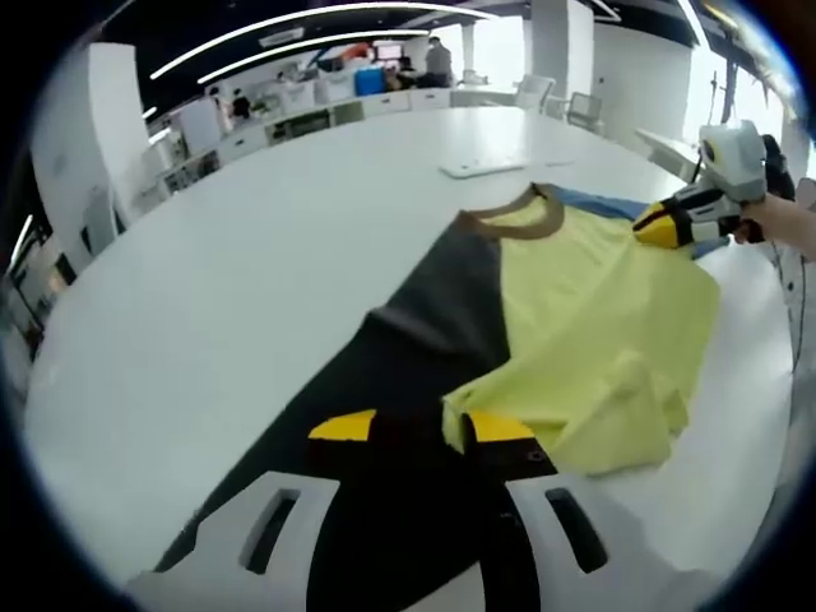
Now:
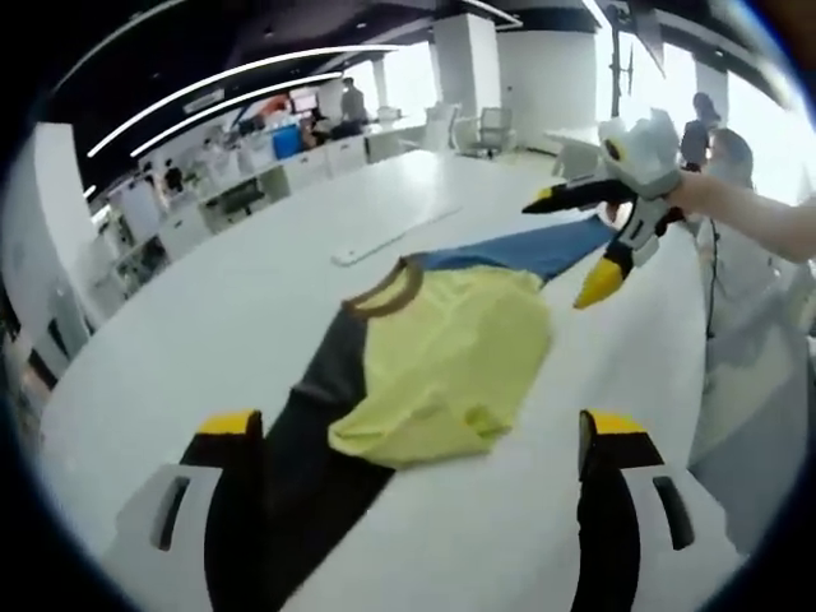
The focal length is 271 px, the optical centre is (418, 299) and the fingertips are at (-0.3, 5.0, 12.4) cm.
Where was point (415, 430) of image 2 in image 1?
[610, 419]
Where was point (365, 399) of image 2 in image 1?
[508, 357]
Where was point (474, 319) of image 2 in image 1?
[643, 274]
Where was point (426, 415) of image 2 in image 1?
[627, 393]
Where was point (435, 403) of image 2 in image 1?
[636, 375]
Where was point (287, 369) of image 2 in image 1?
[373, 288]
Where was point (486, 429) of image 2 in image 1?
[675, 423]
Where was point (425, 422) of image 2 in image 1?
[625, 406]
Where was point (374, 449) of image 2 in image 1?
[550, 447]
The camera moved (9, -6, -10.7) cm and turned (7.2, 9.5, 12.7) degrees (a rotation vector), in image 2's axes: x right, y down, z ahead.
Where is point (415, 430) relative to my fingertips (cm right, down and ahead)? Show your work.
In image 1: (610, 419)
Lens distortion: too large to triangulate
Depth ≈ 21.1 cm
Right of the camera ≈ -0.3 cm
Down from the camera ≈ 11.1 cm
Offset = (right, down, depth) − fingertips = (-0.3, 11.1, 21.1) − (-0.3, 5.0, 12.4) = (0.0, 6.1, 8.7) cm
Between the fingers? no
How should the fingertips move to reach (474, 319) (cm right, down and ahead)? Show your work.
In image 1: (643, 274)
Lens distortion: too large to triangulate
Depth ≈ 32.8 cm
Right of the camera = (x − centre x) × depth ÷ focal length = (474 − 418) × 32.8 ÷ 271 = 6.8 cm
Down from the camera = (y − centre y) × depth ÷ focal length = (319 − 299) × 32.8 ÷ 271 = 2.4 cm
Offset = (right, down, depth) − fingertips = (6.8, 2.4, 32.8) − (-0.3, 5.0, 12.4) = (7.1, -2.6, 20.4) cm
Between the fingers? no
